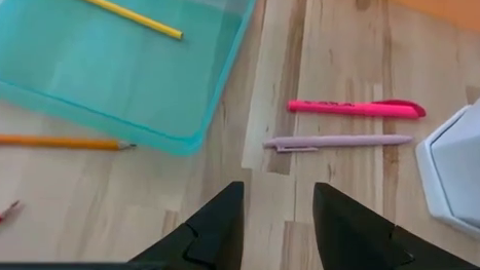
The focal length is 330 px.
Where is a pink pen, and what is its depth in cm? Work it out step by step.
Location: (285, 144)
Opposite edges: (264, 144), (410, 141)
Size in the image = √((410 - 264)² + (144 - 141)²) = 146 px
Actual size ≈ 14.3 cm
Depth = focal length · actual size / size in the image = 330 · 14.3 / 146 = 32.3 cm
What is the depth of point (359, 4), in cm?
37.9
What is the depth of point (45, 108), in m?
0.270
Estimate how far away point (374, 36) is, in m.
0.366
